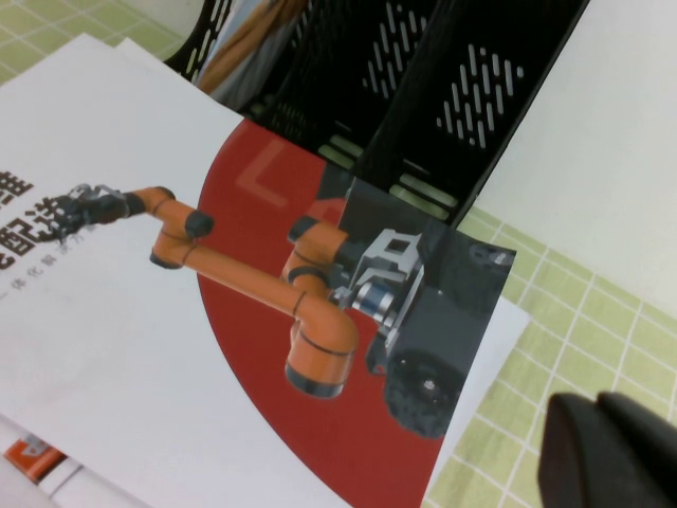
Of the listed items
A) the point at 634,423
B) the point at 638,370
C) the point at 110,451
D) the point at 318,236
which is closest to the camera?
the point at 634,423

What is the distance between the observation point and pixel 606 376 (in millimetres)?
512

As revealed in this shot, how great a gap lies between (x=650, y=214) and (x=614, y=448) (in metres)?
0.50

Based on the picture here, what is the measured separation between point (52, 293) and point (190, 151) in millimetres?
114

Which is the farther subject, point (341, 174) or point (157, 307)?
point (341, 174)

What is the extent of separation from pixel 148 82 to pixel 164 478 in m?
0.24

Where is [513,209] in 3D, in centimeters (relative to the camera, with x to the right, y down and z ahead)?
(17.0, -4.9, 59.4)

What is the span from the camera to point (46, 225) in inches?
11.44

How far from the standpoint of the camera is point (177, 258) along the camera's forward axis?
0.975ft

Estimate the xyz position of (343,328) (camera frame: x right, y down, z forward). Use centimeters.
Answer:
(0.6, 3.1, 29.4)

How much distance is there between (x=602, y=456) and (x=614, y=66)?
46.2 cm

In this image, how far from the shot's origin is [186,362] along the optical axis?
26.3 cm

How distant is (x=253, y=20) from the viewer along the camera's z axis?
0.43 metres

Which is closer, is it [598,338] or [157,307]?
[157,307]

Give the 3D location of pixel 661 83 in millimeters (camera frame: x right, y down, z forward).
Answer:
(243, -131, 472)

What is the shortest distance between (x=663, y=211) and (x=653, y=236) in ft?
0.09

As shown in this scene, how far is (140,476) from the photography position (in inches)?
9.02

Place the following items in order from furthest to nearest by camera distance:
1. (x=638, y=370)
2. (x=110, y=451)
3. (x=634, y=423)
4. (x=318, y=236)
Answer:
(x=638, y=370) > (x=318, y=236) > (x=110, y=451) > (x=634, y=423)

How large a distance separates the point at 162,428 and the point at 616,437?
0.18 m

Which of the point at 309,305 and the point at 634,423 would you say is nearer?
the point at 634,423

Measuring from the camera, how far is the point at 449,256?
0.34 m

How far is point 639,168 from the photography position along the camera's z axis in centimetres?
51.7

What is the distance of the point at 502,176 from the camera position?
580mm
